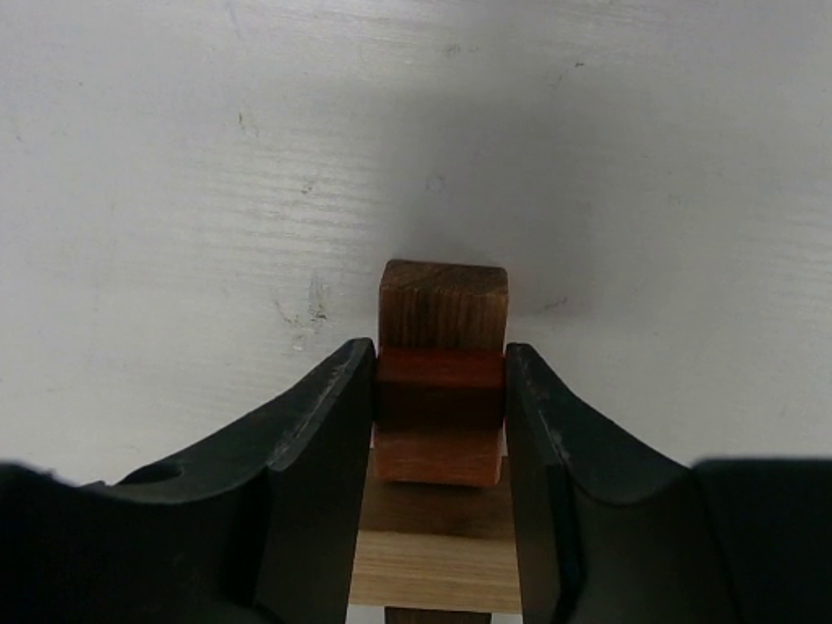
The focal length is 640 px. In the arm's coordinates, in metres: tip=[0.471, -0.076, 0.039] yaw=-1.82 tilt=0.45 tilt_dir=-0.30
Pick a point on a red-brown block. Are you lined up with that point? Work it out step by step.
Red-brown block: pixel (437, 396)
Going straight down, the gripper lands at: (440, 355)
Gap right in the image ≈ -0.001 m
Gap up in the image ≈ -0.004 m
Image right, in the arm's axes = (cos(yaw), sin(yaw)) = (cos(-1.82), sin(-1.82)) = (-0.247, -0.969)
Image up, in the arm's axes = (-sin(yaw), cos(yaw)) = (0.969, -0.247)
Move = gap right × image right + gap up × image up = -0.001 × (-0.247, -0.969) + (-0.004) × (0.969, -0.247) = (-0.004, 0.002) m
New position = tip + move = (0.471, -0.076) + (-0.004, 0.002) = (0.467, -0.074) m
Distance to move = √((-0.004)² + 0.002²) = 0.004 m
Lined up (within 0.02 m)? 0.004 < 0.02, so yes
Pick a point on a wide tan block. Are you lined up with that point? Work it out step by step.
Wide tan block: pixel (435, 553)
Going straight down, the gripper lands at: (440, 355)
Gap right in the image ≈ -0.002 m
Gap up in the image ≈ -0.049 m
Image right, in the arm's axes = (cos(yaw), sin(yaw)) = (cos(-1.82), sin(-1.82)) = (-0.247, -0.969)
Image up, in the arm's axes = (-sin(yaw), cos(yaw)) = (0.969, -0.247)
Move = gap right × image right + gap up × image up = -0.002 × (-0.247, -0.969) + (-0.049) × (0.969, -0.247) = (-0.047, 0.014) m
New position = tip + move = (0.471, -0.076) + (-0.047, 0.014) = (0.424, -0.062) m
Distance to move = √((-0.047)² + 0.014²) = 0.049 m
Lined up (within 0.02 m)? 0.049 ≥ 0.02, so no
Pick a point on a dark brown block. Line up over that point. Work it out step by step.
Dark brown block: pixel (443, 305)
Going straight down, the gripper lands at: (440, 355)
Gap right in the image ≈ 0.001 m
Gap up in the image ≈ 0.013 m
Image right, in the arm's axes = (cos(yaw), sin(yaw)) = (cos(-1.82), sin(-1.82)) = (-0.247, -0.969)
Image up, in the arm's axes = (-sin(yaw), cos(yaw)) = (0.969, -0.247)
Move = gap right × image right + gap up × image up = 0.001 × (-0.247, -0.969) + 0.013 × (0.969, -0.247) = (0.012, -0.004) m
New position = tip + move = (0.471, -0.076) + (0.012, -0.004) = (0.483, -0.080) m
Distance to move = √(0.012² + (-0.004)²) = 0.013 m
Lined up before the move (within 0.02 m)? 0.013 < 0.02, so yes
